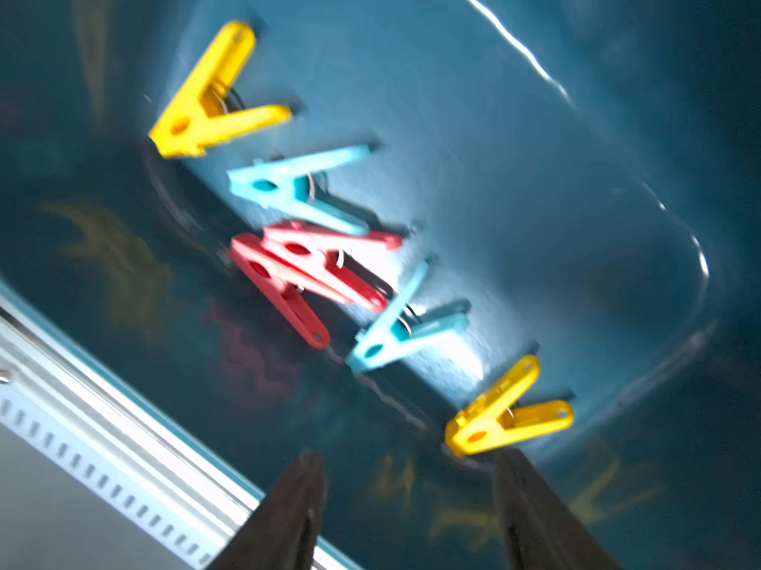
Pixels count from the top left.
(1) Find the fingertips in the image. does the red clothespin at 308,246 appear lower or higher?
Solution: higher
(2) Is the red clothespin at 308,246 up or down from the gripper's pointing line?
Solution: up
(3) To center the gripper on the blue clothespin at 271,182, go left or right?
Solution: left
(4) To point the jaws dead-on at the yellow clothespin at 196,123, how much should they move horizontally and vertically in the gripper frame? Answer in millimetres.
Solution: 78 mm to the left and 85 mm up
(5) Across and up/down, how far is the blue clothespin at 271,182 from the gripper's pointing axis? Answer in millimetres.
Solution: 53 mm to the left and 65 mm up
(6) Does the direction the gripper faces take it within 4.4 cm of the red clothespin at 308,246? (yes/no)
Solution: no
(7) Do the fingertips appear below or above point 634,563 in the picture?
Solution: above
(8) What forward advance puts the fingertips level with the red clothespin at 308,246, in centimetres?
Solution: about 6.4 cm
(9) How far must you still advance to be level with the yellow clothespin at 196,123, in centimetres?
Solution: about 7.3 cm
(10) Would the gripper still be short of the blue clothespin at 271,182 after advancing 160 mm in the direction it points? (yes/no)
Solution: no
